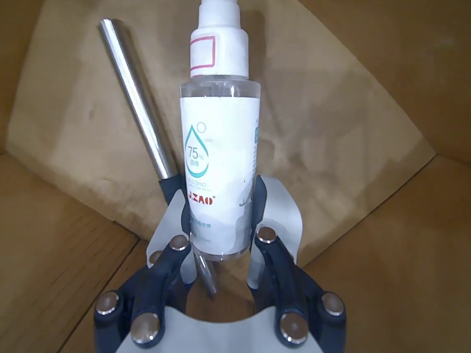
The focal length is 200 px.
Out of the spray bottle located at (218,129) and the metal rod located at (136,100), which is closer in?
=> The spray bottle.
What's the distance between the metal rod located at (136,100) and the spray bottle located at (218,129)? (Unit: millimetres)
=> 83 mm.
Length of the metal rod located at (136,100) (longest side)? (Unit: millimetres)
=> 110 mm.
